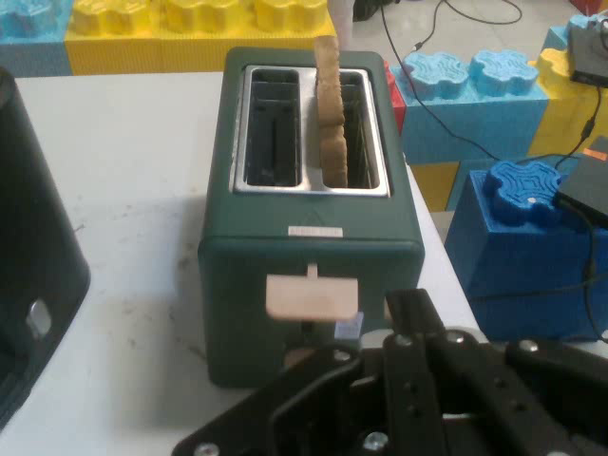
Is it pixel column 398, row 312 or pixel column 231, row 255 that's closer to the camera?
pixel column 398, row 312
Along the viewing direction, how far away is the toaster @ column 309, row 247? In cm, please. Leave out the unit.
31.1
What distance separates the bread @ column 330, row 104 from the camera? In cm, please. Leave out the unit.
33.5
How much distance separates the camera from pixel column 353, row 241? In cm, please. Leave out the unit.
31.5
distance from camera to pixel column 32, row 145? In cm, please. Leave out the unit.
37.5
